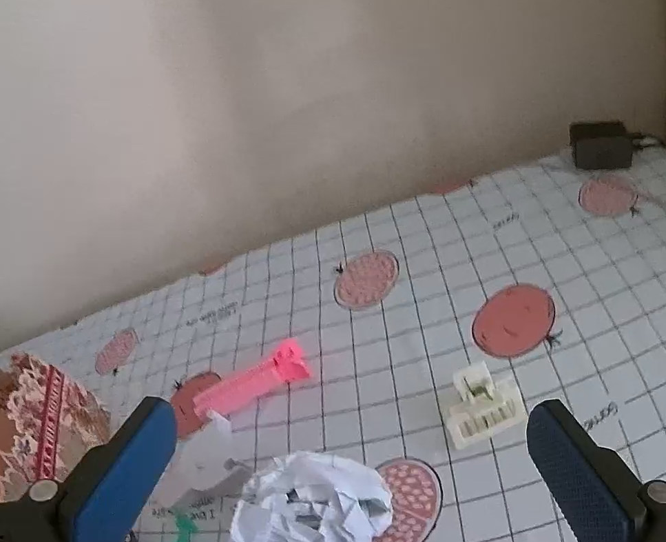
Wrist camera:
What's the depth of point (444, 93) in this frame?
40.7 centimetres
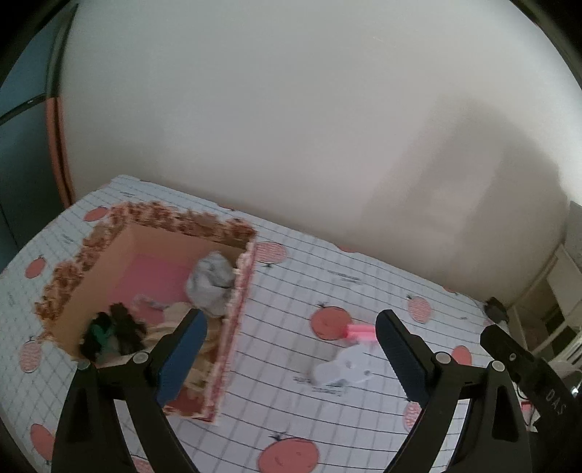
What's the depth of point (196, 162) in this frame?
48.8 centimetres
